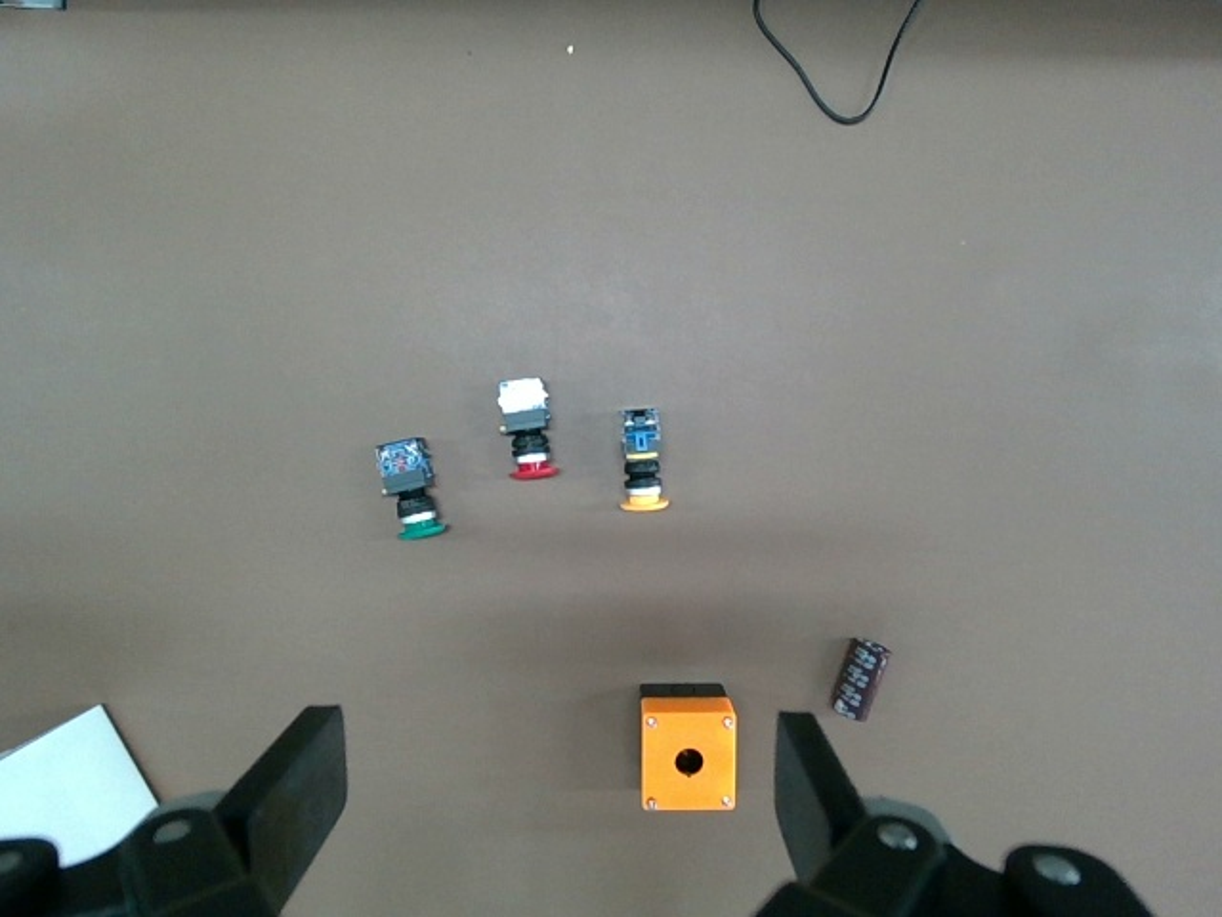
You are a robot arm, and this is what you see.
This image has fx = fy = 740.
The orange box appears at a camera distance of 56.6 cm.
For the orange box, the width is 7.2 cm.
